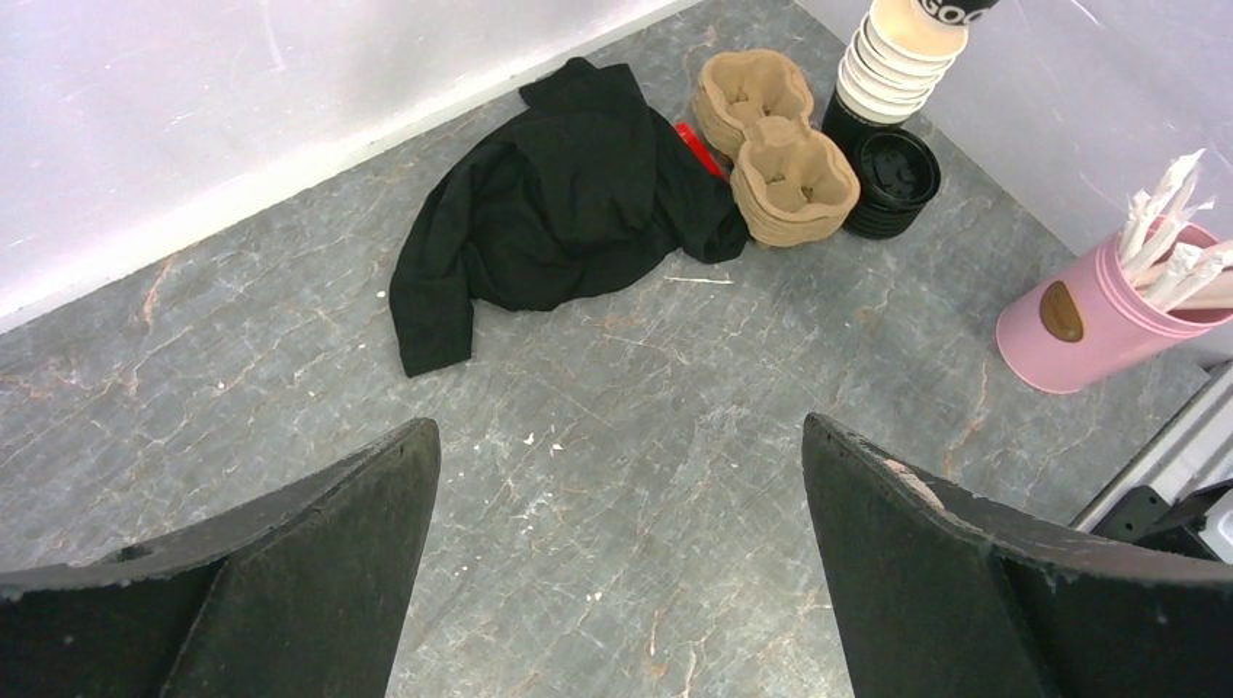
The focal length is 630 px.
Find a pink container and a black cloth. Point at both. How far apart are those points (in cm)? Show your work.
Pink container: at (1081, 327), depth ≈ 54.0 cm
Black cloth: at (579, 192), depth ≈ 58.0 cm
Offset in the image plane ≈ 45.6 cm
Depth offset = 58.0 − 54.0 = 4.0 cm
Total distance = √(offset in the image plane² + depth offset²) = √(45.6² + 4.0²) = 45.8 cm
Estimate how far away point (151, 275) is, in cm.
58.7
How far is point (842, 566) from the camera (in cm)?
12.1
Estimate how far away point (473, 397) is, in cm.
56.8
